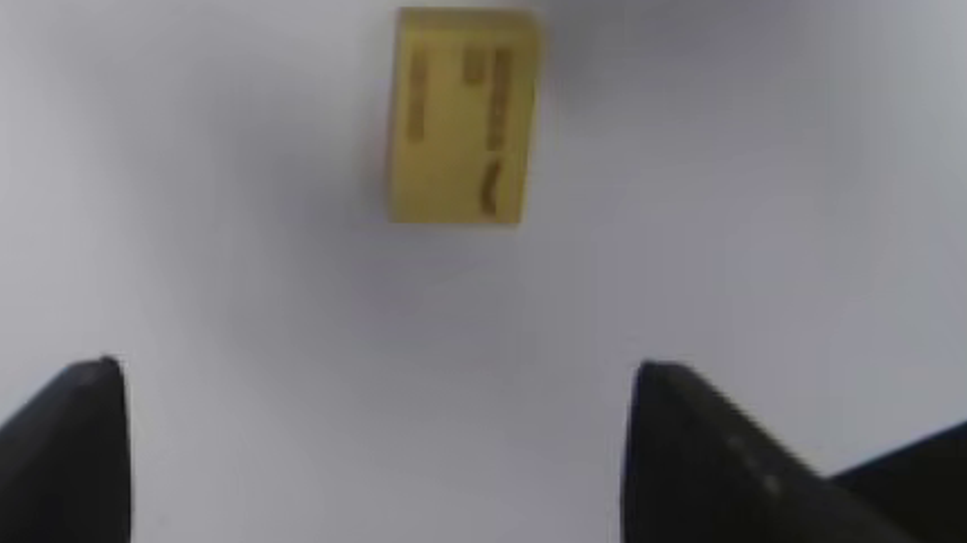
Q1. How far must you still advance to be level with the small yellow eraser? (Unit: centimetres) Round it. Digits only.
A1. 6

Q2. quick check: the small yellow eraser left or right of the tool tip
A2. right

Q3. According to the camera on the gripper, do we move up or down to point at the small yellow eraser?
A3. up

